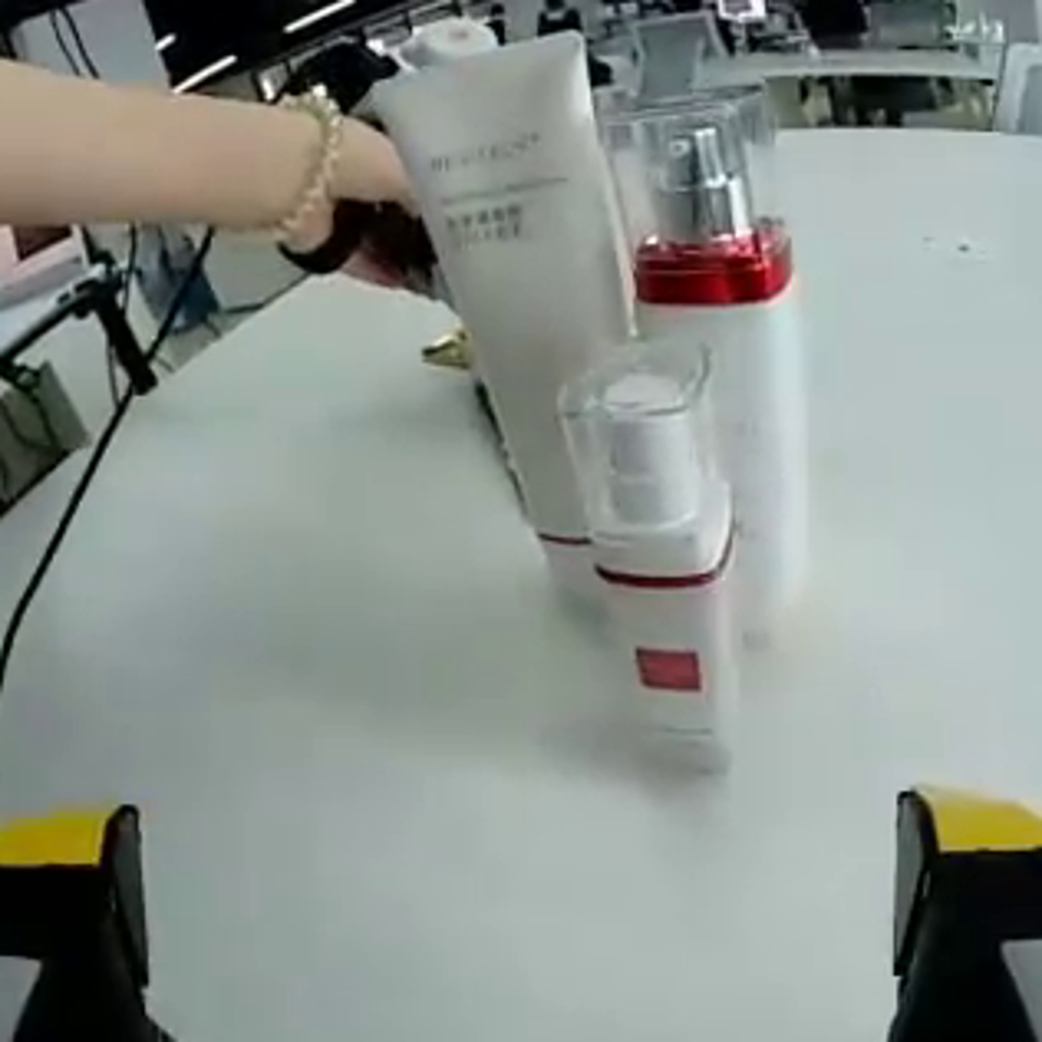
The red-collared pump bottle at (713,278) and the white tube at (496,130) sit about 6.9 centimeters from each other.
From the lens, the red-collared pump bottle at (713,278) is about 15.2 centimeters away.
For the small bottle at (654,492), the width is 2.8 centimeters.
